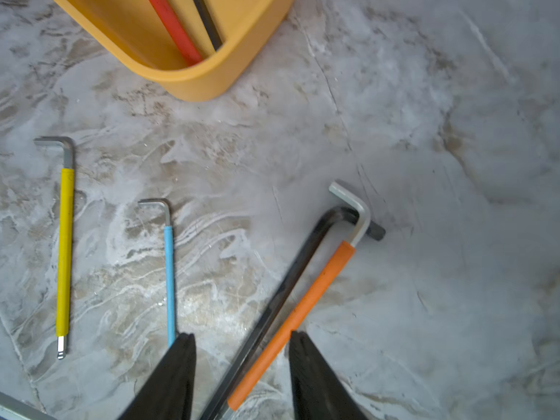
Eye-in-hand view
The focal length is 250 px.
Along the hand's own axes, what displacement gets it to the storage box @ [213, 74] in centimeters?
left 2.1 cm, then up 8.7 cm, then forward 11.3 cm
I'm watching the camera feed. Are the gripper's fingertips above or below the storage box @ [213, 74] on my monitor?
below
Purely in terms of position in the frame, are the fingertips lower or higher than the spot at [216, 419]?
higher
